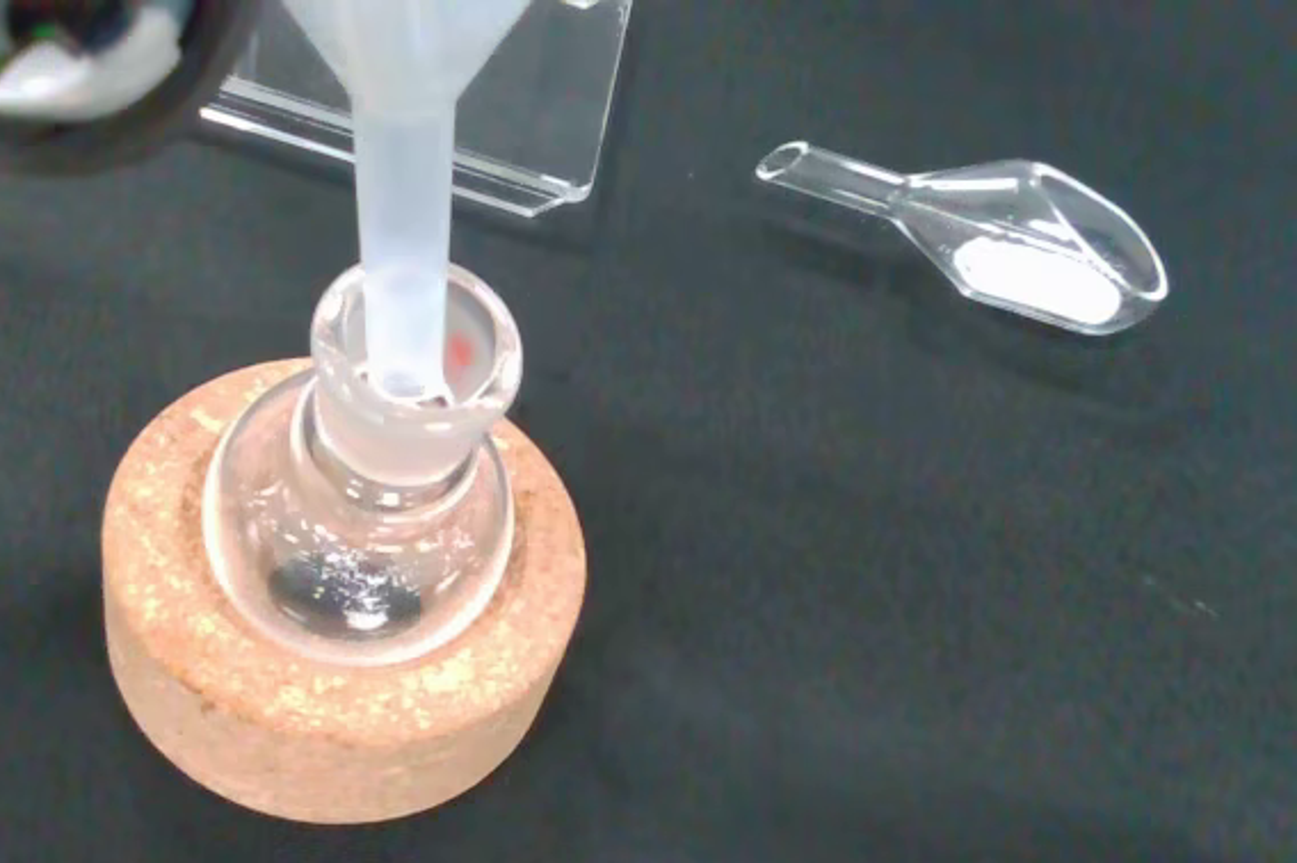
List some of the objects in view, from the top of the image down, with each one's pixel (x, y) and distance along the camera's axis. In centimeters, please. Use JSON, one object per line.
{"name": "clear plastic tray", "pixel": [530, 128], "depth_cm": 34.3}
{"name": "glass weighing funnel", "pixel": [1017, 236], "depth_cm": 35.0}
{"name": "round glass flask", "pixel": [348, 521], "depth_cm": 20.6}

